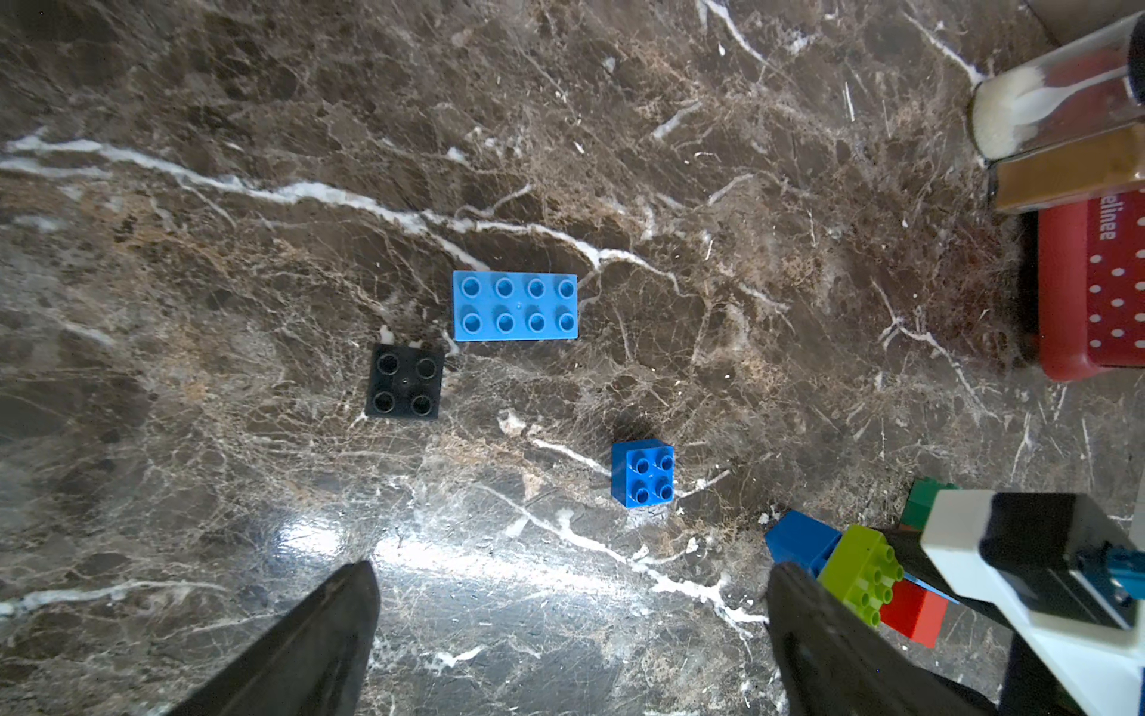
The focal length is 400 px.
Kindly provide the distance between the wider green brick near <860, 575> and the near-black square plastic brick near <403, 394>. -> 27.8 cm.
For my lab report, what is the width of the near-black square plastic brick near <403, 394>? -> 3.1 cm.
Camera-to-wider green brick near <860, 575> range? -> 23.8 cm.
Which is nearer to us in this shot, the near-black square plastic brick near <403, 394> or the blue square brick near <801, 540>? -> The near-black square plastic brick.
